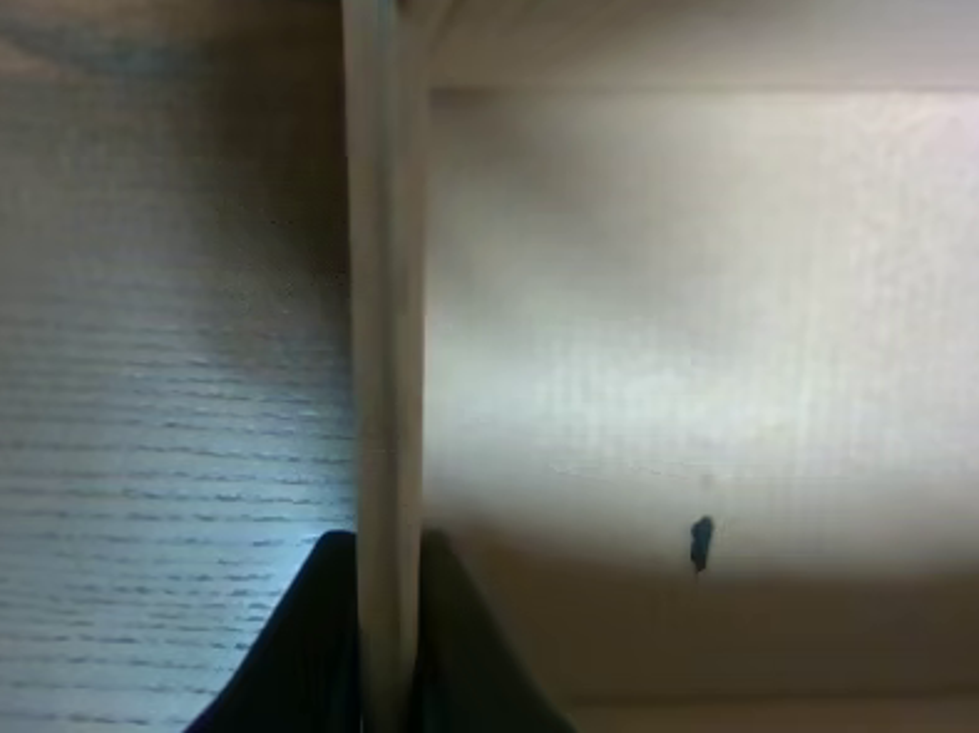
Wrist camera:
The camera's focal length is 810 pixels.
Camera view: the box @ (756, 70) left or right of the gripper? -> Right, judging by the image.
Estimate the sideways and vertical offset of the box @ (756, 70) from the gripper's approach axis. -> It's 0.073 m to the right and 0.042 m up.
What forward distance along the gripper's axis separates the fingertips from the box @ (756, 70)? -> The box @ (756, 70) is 0.086 m ahead.
